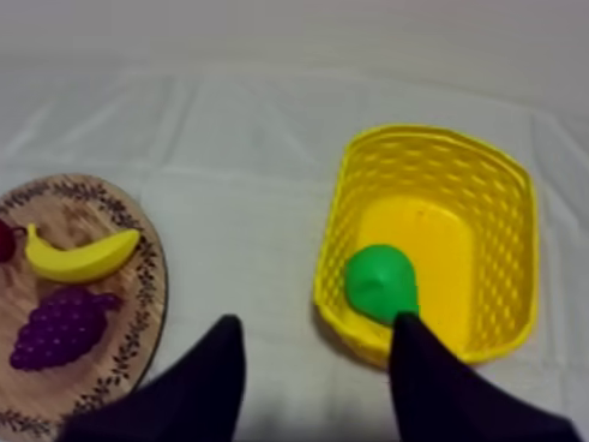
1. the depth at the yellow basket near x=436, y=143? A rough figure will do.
42 cm
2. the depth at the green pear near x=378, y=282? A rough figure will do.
38 cm
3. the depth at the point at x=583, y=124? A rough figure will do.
55 cm
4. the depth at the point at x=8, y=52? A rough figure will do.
63 cm
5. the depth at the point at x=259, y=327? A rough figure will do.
42 cm
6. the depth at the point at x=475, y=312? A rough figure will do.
42 cm
